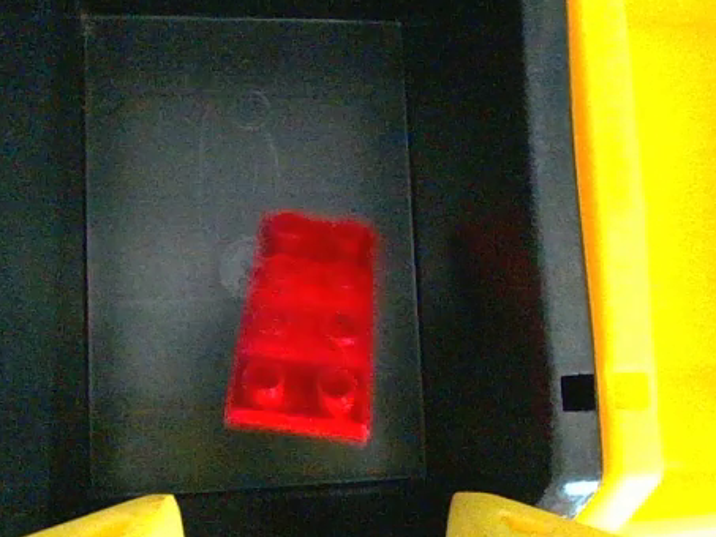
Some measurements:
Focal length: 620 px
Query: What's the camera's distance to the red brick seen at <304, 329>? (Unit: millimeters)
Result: 155 mm or so.
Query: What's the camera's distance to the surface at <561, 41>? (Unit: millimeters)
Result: 126 mm or so.
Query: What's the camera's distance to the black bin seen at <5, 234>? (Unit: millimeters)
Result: 115 mm or so.
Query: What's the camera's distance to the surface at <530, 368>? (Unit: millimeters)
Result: 124 mm or so.
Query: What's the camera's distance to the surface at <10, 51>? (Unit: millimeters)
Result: 120 mm or so.
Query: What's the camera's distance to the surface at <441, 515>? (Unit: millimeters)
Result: 161 mm or so.
